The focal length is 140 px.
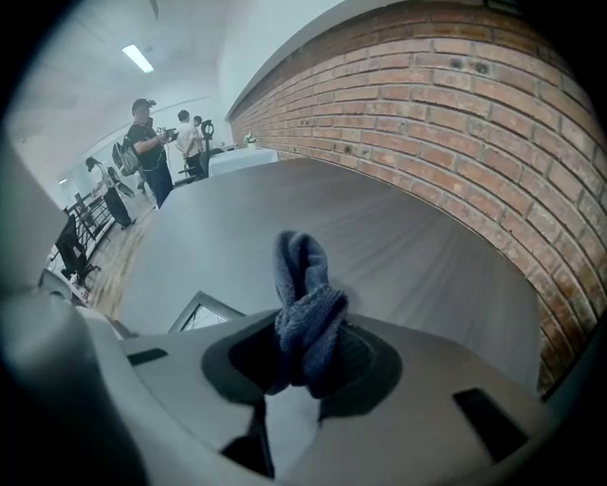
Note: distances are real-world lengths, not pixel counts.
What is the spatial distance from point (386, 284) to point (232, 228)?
0.301 meters

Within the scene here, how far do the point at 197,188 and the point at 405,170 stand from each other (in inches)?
31.74

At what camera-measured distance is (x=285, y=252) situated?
105 mm

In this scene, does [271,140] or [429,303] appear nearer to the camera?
[429,303]

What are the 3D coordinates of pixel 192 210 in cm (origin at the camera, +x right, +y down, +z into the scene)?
(-33.4, -9.1, 36.2)

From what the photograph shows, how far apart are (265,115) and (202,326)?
1.682 m

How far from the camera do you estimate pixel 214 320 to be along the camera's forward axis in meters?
0.140

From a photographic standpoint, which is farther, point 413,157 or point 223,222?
point 413,157

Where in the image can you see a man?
(153, 147)

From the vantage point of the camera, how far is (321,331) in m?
0.083

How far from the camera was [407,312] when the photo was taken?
0.148 m

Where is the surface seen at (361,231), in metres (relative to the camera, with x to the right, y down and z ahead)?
(0.116, -0.019, 0.270)

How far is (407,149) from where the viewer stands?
36.1cm

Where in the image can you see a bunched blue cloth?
(305,318)

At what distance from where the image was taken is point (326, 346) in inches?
3.12

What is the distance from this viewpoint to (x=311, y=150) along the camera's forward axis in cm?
78.4

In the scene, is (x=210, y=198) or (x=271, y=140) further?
(x=271, y=140)

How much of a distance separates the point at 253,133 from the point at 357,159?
68.00 inches

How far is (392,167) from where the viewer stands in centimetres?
43.7
